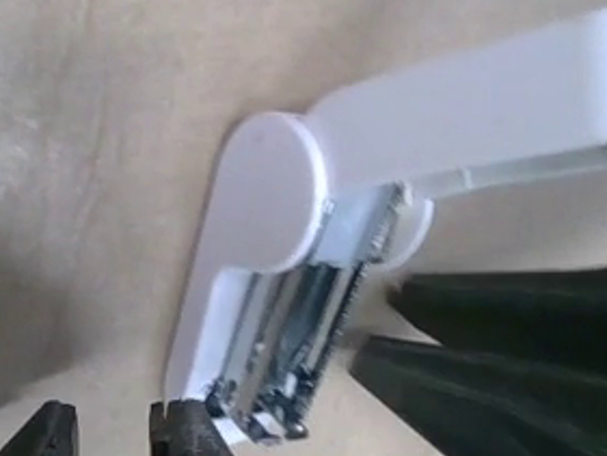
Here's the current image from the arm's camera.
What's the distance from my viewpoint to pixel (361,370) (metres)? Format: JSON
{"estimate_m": 0.189}

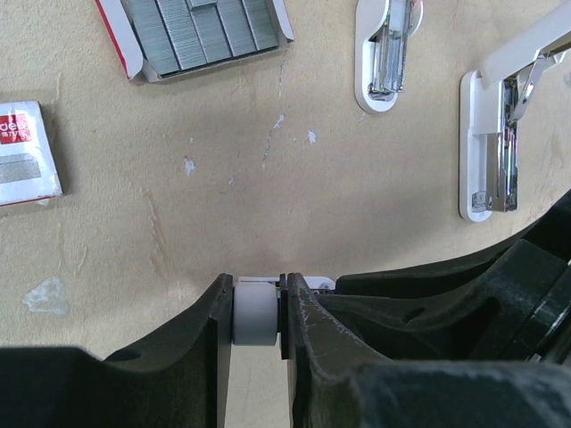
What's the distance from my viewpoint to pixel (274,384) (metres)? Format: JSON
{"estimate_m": 0.224}

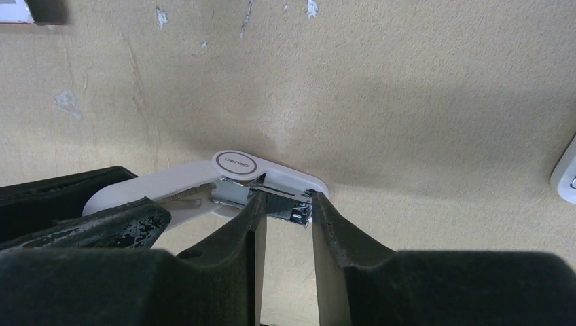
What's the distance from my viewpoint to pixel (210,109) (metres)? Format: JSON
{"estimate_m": 0.156}

